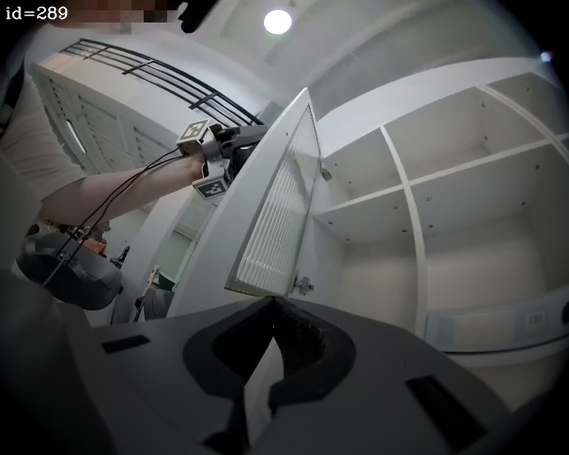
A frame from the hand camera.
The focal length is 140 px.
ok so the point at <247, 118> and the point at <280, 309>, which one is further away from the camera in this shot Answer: Of the point at <247, 118> and the point at <280, 309>, the camera is farther from the point at <247, 118>.
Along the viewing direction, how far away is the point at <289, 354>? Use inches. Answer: Relative to the camera, the point at <289, 354> sits at a depth of 3.3 inches.
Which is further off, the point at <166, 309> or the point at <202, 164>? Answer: Of the point at <166, 309> and the point at <202, 164>, the one sitting further away is the point at <166, 309>.
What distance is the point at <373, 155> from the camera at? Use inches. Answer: By my estimate, the point at <373, 155> is 19.5 inches from the camera.
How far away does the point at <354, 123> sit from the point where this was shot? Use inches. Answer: The z-distance from the camera to the point at <354, 123> is 40.4 inches.
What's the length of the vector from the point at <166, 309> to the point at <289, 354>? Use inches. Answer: The vector from the point at <166, 309> to the point at <289, 354> has a length of 28.8 inches.
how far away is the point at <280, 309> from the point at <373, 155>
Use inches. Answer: The straight-line distance between the point at <373, 155> and the point at <280, 309> is 25.6 inches.
